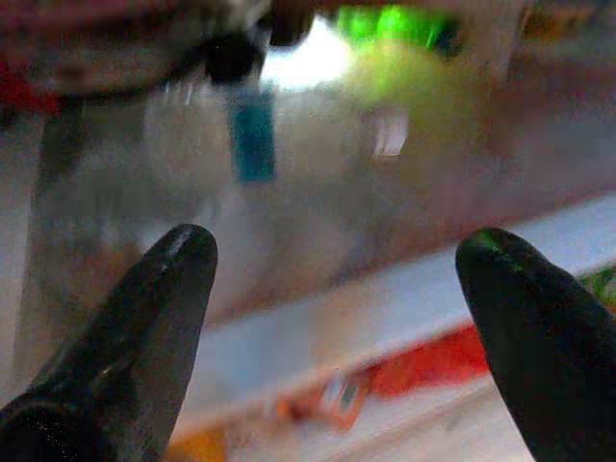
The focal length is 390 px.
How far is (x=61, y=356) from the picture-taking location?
5.9 centimetres

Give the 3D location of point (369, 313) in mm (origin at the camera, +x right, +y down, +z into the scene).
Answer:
(23, 35, 161)

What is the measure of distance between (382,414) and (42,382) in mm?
359

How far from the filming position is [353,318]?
16.0cm

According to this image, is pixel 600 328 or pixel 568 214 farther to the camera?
pixel 568 214

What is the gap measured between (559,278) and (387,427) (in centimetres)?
33.9

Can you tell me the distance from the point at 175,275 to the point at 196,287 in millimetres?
11

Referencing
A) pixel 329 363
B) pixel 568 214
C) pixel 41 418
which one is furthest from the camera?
pixel 568 214

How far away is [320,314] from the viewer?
6.26 inches

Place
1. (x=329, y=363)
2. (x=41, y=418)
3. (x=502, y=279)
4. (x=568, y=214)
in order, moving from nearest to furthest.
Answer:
(x=41, y=418) < (x=502, y=279) < (x=329, y=363) < (x=568, y=214)

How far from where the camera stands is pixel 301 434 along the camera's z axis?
1.144ft

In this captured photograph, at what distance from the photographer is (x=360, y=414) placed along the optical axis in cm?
36.2

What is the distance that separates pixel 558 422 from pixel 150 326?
0.070 metres

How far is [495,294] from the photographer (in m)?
0.084

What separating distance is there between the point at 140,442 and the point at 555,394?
0.069 meters

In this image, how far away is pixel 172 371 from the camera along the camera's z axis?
72mm

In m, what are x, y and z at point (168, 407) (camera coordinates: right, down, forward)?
(-0.026, 0.033, 0.071)

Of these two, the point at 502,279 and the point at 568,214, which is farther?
the point at 568,214

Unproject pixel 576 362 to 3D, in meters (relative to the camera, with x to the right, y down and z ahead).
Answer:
(0.041, 0.021, 0.061)

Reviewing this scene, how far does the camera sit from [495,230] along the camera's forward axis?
0.304ft

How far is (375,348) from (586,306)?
3.82 inches

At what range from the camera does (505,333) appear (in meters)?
0.081
